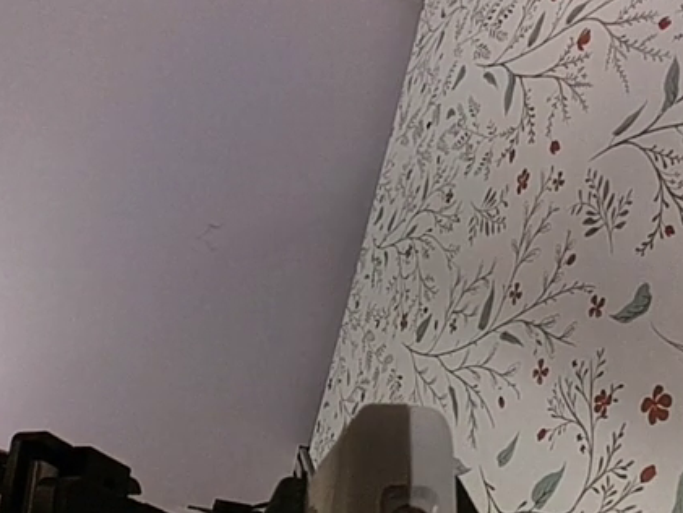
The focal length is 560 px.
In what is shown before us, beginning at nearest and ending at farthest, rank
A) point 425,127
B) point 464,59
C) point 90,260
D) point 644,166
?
point 644,166 → point 464,59 → point 425,127 → point 90,260

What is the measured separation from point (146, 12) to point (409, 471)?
803 millimetres

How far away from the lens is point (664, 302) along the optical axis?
21.2 centimetres

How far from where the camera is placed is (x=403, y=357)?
0.504 metres

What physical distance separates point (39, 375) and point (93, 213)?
25.6cm

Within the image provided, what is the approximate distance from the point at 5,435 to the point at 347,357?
548mm

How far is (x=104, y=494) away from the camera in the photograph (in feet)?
0.478

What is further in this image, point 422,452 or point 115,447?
point 115,447

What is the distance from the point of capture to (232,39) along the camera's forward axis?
745 mm

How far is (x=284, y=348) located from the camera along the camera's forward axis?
79.5cm

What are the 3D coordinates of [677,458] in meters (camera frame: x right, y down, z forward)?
(0.131, 0.083, 0.182)

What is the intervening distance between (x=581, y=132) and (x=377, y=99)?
20.62 inches

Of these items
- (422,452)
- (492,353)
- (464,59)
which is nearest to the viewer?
(422,452)

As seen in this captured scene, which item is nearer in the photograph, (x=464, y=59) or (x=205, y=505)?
(x=464, y=59)

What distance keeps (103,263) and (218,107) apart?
0.274m

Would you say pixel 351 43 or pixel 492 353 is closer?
pixel 492 353

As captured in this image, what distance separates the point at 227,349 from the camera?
30.69 inches

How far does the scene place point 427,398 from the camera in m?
0.430

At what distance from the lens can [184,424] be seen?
0.775 meters

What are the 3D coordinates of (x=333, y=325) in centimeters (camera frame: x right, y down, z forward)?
(-1.2, 10.1, 80.6)

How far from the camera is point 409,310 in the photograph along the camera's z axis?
1.691 ft

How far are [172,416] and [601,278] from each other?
67.6 centimetres

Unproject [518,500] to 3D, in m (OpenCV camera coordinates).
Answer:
(0.096, 0.137, 0.277)
